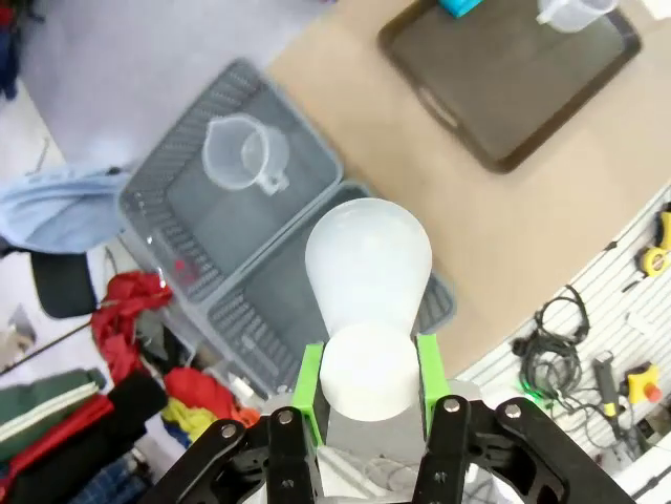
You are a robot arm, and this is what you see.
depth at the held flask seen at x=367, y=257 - 186 millimeters
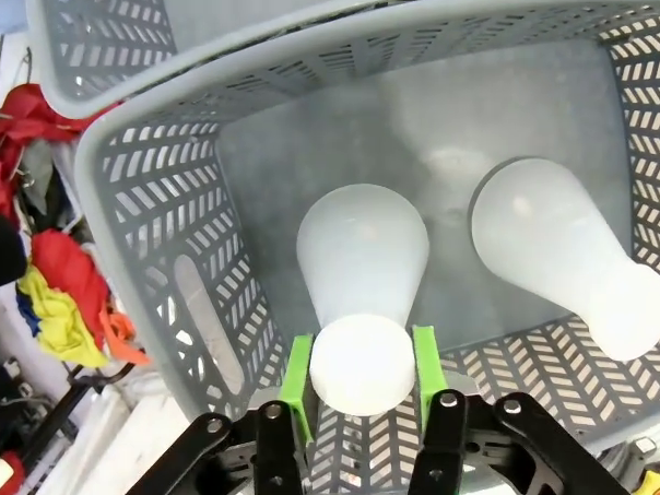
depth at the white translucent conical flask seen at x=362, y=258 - 184 millimeters
